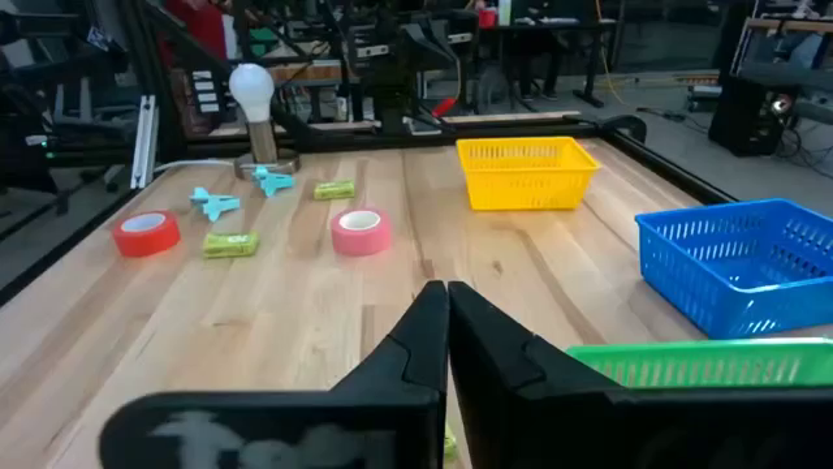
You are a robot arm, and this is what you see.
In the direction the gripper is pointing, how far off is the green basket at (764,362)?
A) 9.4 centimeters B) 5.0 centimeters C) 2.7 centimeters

A

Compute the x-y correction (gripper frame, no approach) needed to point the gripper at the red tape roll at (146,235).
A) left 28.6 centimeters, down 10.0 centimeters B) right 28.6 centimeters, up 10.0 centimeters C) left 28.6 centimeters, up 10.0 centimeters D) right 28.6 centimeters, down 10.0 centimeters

A

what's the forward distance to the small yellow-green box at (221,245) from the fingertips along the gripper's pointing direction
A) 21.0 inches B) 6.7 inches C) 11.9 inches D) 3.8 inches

C

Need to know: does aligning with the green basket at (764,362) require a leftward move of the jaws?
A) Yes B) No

B

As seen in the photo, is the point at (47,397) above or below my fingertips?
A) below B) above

A

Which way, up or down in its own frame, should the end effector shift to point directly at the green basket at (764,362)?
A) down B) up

A

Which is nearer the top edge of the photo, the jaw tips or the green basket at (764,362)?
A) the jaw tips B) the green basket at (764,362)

A

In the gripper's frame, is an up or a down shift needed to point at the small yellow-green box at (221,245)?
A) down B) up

A

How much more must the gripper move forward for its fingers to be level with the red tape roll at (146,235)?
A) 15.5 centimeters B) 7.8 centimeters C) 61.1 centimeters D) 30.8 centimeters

D

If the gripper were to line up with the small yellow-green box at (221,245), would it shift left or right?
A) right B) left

B

